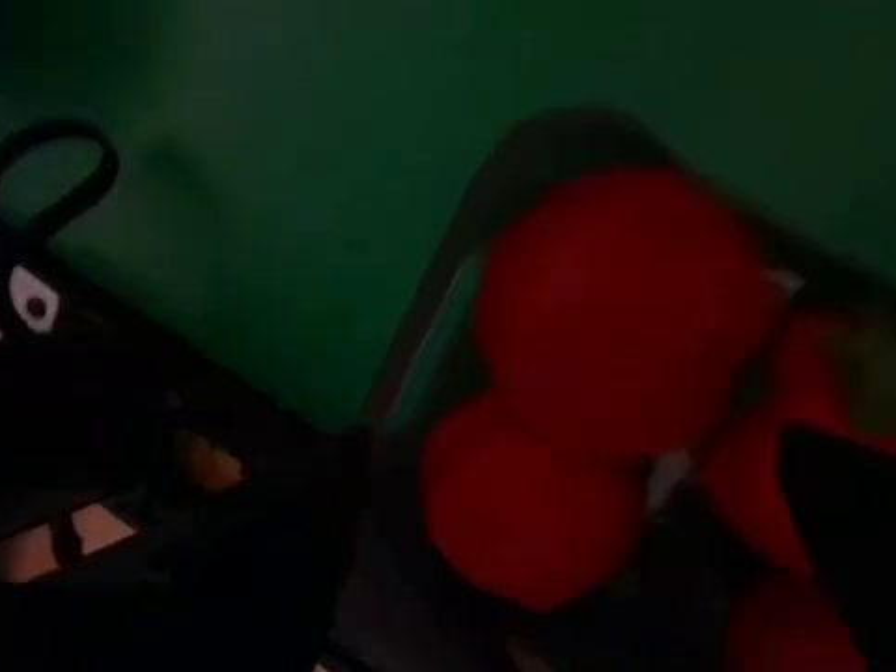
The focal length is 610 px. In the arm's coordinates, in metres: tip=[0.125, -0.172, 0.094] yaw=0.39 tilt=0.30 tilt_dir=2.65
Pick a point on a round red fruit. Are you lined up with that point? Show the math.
Round red fruit: pixel (624, 308)
Where the gripper would land: (612, 361)
Error right in the picture: about 0.006 m
Error up in the picture: about 0.022 m
Picture right, in the arm's axes = (cos(yaw), sin(yaw)) = (cos(0.39), sin(0.39)) = (0.925, 0.380)
Picture up, in the arm's axes = (-sin(yaw), cos(yaw)) = (-0.380, 0.925)
Move = error right * picture right + error up * picture up = 0.006 * (0.925, 0.380) + 0.022 * (-0.380, 0.925) = (-0.003, 0.023) m
New position = tip + move = (0.125, -0.172) + (-0.003, 0.023) = (0.122, -0.149) m
Length of the move = sqrt((-0.003)^2 + 0.023^2) = 0.023 m
Lined up (within 0.02 m)? 0.023 >= 0.02, so no
